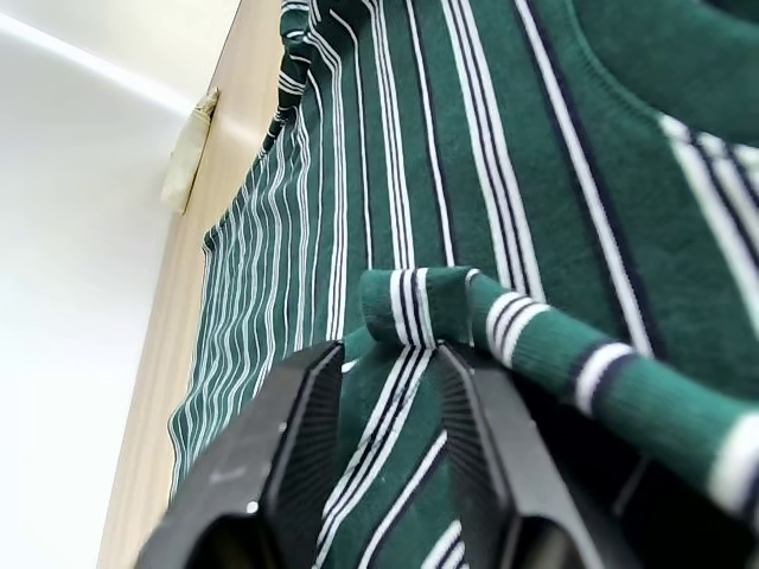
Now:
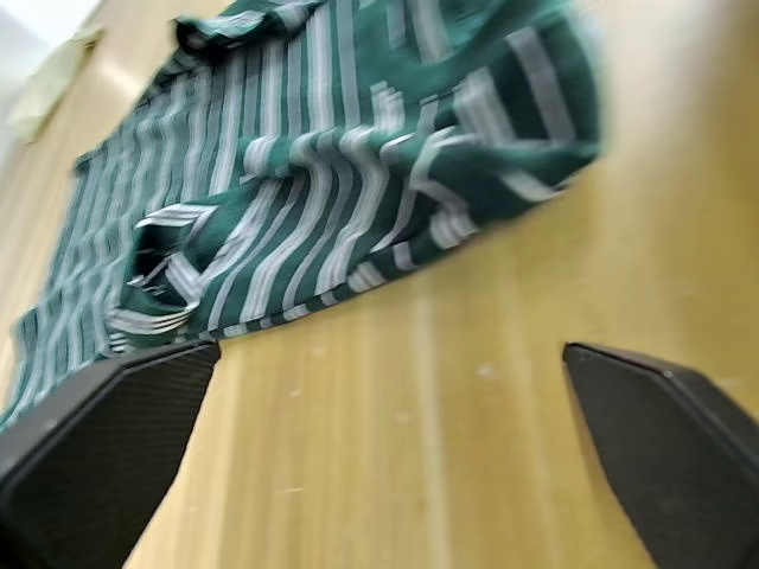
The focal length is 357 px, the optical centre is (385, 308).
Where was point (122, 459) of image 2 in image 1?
on the gripper
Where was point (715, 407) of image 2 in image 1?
on the gripper
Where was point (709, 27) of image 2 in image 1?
out of view
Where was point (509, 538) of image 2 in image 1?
out of view
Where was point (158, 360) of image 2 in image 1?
on the gripper
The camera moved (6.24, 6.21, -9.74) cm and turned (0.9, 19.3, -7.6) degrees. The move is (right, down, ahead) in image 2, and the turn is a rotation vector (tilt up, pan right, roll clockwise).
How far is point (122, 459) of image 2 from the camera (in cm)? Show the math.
Same point in image 1: it moves with the camera, so can't triangulate
Depth ≈ 6.2 cm
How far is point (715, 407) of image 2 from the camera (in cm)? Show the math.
Same point in image 1: it moves with the camera, so can't triangulate
Depth ≈ 5.6 cm
